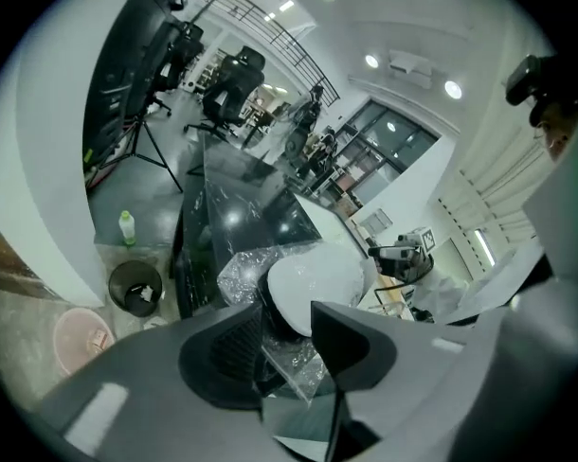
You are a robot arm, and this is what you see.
Q: Distance of the surface at (403, 164) from the lens?
A: 3.93 m
Q: I'd like the distance from the camera to the surface at (220, 248).
A: 0.14 m
Q: Work out how far the surface at (279, 140) is from the camera's viewpoint.
A: 1.86 m
